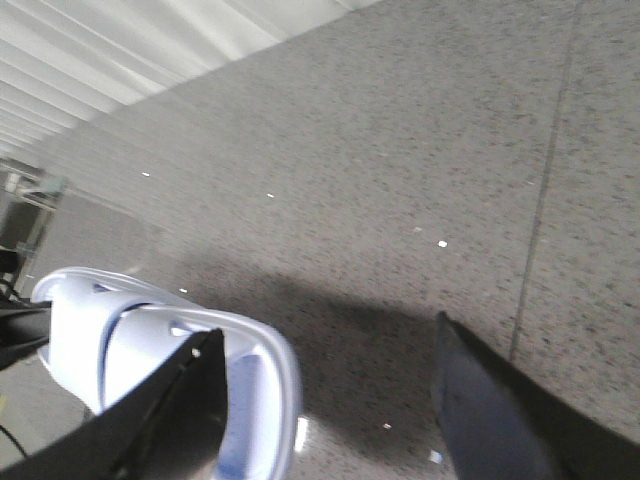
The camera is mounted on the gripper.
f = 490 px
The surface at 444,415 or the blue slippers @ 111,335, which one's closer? the surface at 444,415
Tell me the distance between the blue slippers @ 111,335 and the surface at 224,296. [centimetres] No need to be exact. 25 centimeters
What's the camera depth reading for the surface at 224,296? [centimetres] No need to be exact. 56 centimeters
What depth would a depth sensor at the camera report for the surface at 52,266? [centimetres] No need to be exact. 103 centimeters
